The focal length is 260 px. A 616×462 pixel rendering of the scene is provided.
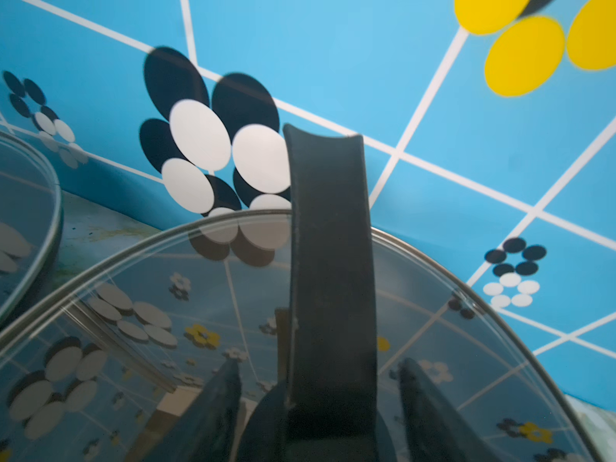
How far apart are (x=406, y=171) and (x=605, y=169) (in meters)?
0.11

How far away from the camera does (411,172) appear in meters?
0.18

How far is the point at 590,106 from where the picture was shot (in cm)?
13.4

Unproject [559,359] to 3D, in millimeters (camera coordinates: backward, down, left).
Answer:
(-246, 116, -244)

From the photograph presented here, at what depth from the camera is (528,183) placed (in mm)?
165

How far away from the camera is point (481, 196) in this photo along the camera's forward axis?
0.18 m

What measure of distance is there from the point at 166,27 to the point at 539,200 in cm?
27.7

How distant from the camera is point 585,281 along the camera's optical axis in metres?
0.19

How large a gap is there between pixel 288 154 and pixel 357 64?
0.10 m

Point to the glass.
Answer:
[169, 320]

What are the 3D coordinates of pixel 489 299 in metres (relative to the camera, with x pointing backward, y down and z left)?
(-0.229, 0.057, -0.163)

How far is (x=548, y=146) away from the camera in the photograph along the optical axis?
0.15 metres

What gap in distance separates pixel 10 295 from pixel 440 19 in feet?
0.84

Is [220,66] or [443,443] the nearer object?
[443,443]

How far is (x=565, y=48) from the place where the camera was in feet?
0.41

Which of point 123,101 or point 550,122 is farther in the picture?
point 123,101

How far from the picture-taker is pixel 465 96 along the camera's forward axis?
149mm

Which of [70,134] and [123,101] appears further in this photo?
[70,134]
